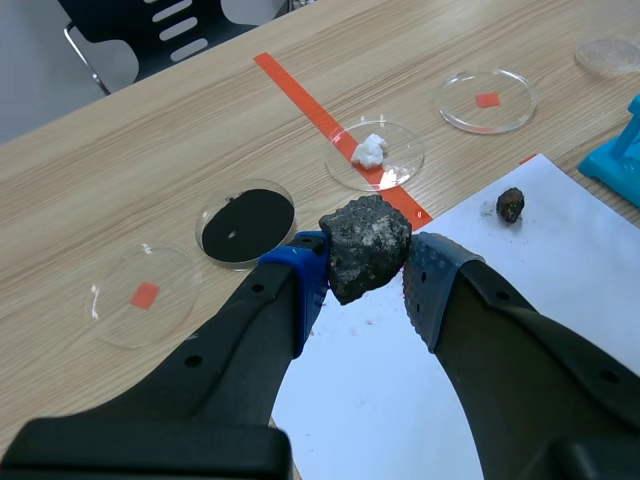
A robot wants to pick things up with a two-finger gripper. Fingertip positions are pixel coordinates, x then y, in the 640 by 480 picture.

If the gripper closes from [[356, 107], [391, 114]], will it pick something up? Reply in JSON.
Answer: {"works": false, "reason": "misses"}

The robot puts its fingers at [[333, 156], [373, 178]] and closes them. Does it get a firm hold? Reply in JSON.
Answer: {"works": false, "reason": "slips"}

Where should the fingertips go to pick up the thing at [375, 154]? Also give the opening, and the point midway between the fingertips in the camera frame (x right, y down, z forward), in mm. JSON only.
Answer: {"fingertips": [[351, 146], [393, 166]], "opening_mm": 47, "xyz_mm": [44, -83, 360]}

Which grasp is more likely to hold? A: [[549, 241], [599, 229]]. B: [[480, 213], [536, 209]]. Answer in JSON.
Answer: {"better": "B", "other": "misses"}

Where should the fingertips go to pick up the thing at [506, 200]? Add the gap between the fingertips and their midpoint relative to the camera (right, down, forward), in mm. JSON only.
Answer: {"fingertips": [[484, 216], [532, 205]], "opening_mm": 39, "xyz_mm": [145, -29, 307]}

